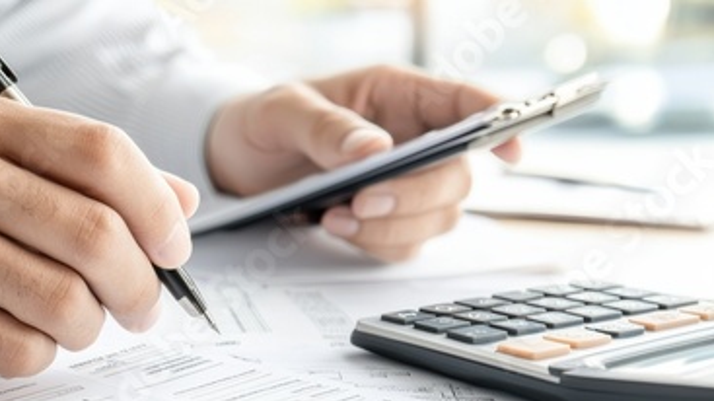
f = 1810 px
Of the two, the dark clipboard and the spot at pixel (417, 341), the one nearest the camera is the spot at pixel (417, 341).
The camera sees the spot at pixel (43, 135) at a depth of 686 mm.
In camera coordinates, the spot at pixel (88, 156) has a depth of 682 mm.
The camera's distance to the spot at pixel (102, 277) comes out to 686 mm.
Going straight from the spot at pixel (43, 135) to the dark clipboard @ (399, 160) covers 232 mm.
